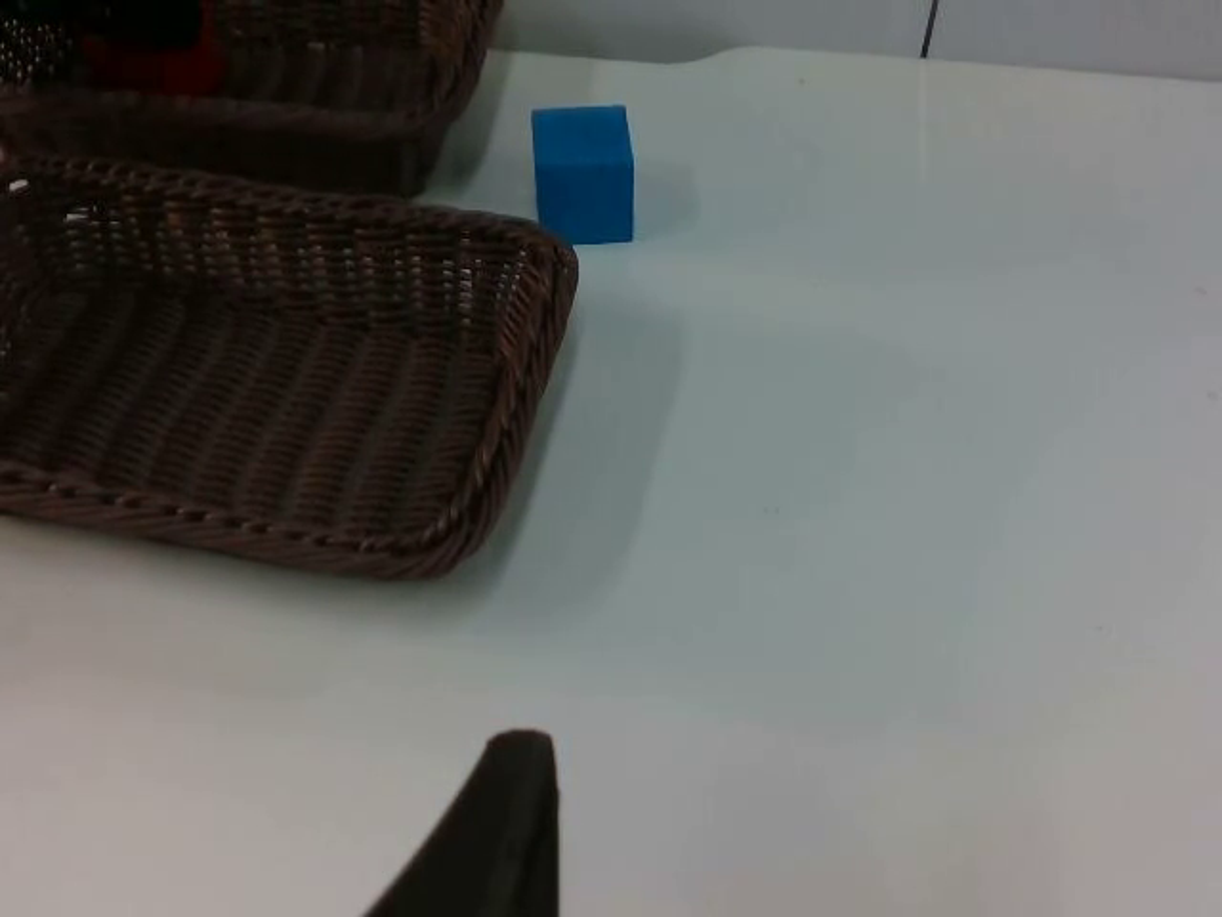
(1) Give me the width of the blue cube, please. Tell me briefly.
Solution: The blue cube measures 0.050 m across.
